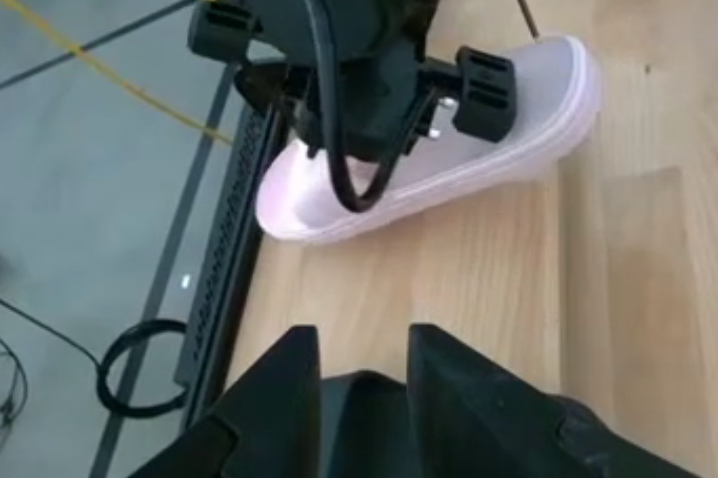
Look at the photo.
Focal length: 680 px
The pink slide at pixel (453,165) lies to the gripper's right.
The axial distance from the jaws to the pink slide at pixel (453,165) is 302 mm.
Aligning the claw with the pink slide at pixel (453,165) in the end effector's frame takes 85 mm to the right and 49 mm down.
